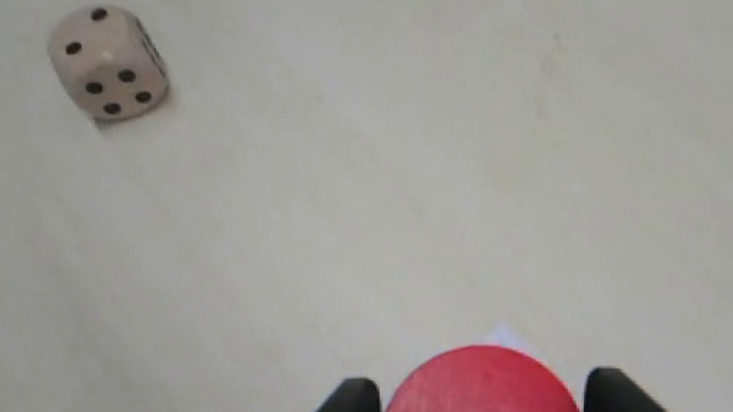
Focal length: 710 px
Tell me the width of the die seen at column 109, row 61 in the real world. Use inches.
about 1.3 inches
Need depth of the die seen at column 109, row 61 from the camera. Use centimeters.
about 24.8 centimeters
